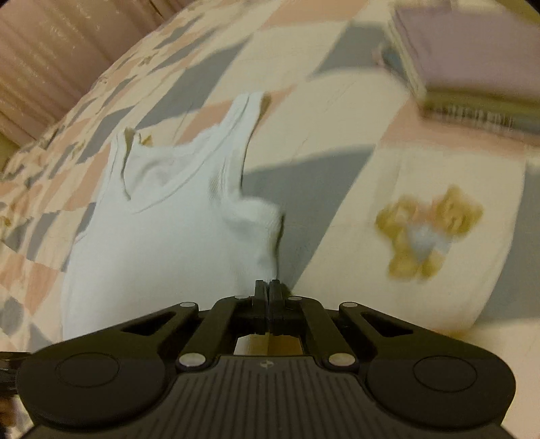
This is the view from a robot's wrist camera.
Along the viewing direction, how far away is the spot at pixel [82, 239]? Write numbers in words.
Twenty-seven centimetres.
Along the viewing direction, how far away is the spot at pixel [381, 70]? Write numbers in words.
Twenty centimetres.
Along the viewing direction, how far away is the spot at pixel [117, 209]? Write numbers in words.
Twenty-six centimetres.
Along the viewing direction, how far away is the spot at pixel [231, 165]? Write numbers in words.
Twenty-one centimetres.
